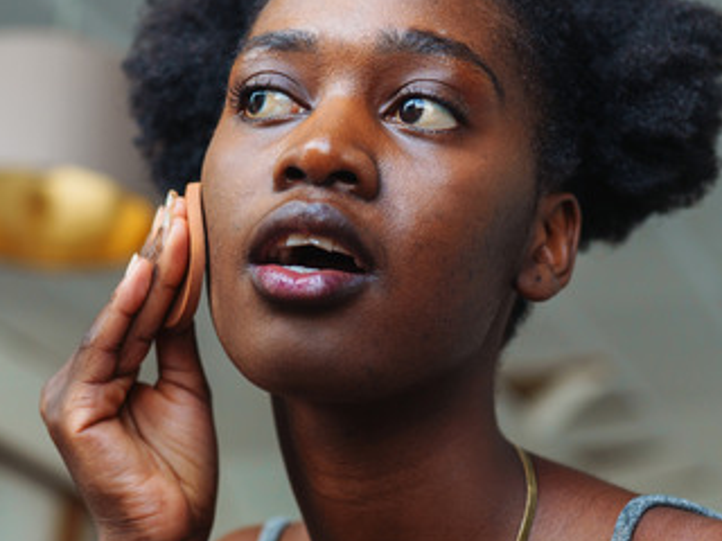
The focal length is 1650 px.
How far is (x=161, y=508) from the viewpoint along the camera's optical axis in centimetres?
87

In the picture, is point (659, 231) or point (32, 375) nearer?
point (659, 231)

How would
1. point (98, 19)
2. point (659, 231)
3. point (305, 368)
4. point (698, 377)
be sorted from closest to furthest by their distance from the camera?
point (305, 368)
point (98, 19)
point (659, 231)
point (698, 377)

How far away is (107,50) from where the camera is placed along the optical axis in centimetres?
340

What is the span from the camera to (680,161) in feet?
3.44

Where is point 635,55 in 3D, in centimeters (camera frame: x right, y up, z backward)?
(17, 13, -103)

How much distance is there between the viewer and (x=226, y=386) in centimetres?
654

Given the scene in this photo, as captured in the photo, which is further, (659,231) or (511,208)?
(659,231)

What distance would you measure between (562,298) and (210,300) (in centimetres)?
473

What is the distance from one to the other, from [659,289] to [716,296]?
214mm

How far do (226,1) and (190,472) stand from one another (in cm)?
38

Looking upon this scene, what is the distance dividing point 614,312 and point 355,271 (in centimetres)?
498

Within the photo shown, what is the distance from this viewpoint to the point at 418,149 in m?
0.86

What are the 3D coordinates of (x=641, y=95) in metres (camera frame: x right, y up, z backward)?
(0.17, 0.11, -1.03)

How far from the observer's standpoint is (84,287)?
5.98 meters

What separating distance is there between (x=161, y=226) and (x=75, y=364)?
0.09 meters

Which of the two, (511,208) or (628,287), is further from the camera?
(628,287)

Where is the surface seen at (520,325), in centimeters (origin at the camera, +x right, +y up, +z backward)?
(10, -4, -109)

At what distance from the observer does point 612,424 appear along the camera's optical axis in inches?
268

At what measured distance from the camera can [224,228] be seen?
0.88 metres

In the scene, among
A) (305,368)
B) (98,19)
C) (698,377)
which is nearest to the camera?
(305,368)

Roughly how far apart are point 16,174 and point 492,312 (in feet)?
8.86

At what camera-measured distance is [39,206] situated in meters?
3.63
